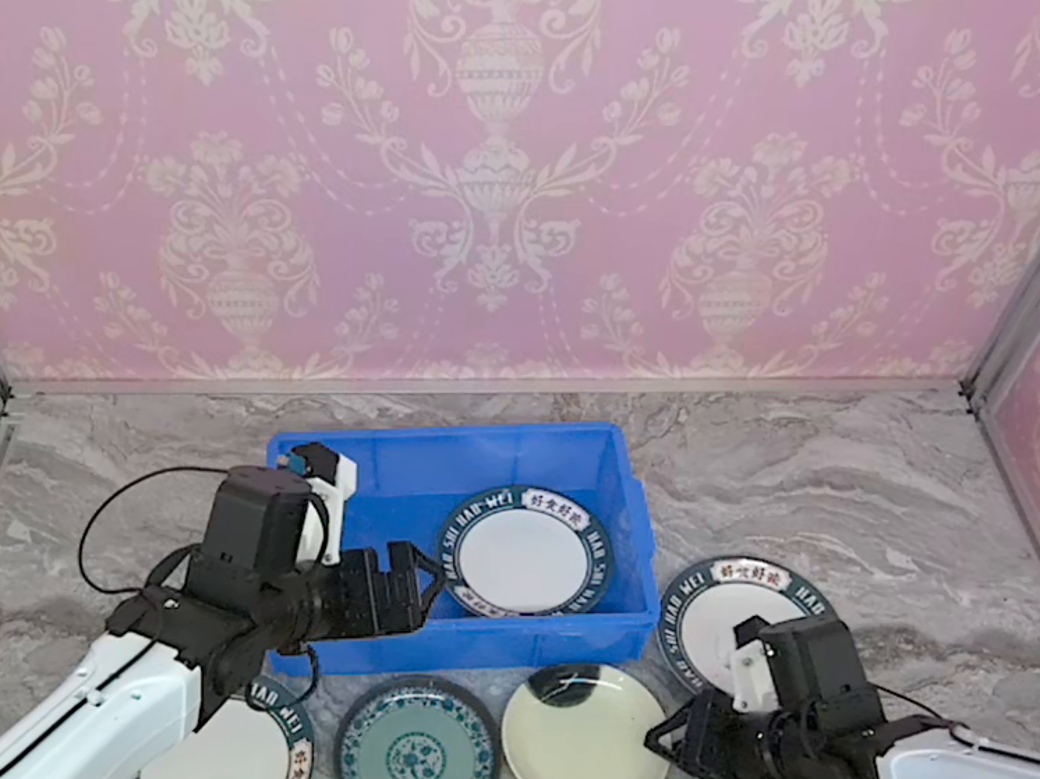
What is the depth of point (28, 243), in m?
1.121
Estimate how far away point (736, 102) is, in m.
0.987
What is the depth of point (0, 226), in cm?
110.3
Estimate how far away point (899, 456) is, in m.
1.173
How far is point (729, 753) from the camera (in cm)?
82.7
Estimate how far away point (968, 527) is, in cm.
111.2
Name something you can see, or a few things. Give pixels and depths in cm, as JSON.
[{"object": "teal patterned plate", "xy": [410, 756], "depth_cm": 94.0}]
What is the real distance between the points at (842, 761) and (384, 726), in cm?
41.2
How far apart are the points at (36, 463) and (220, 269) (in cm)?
30.4
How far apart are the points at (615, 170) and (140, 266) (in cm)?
52.2
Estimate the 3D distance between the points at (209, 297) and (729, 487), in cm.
62.2
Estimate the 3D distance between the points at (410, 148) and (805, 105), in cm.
38.0
